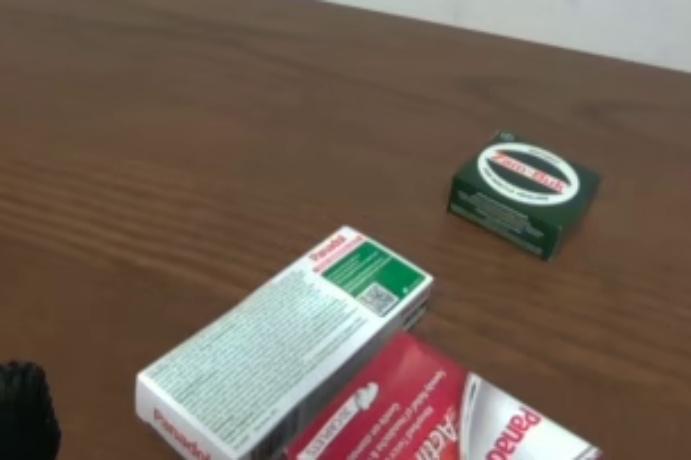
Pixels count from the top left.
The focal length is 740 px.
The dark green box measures 6.5 centimeters across.
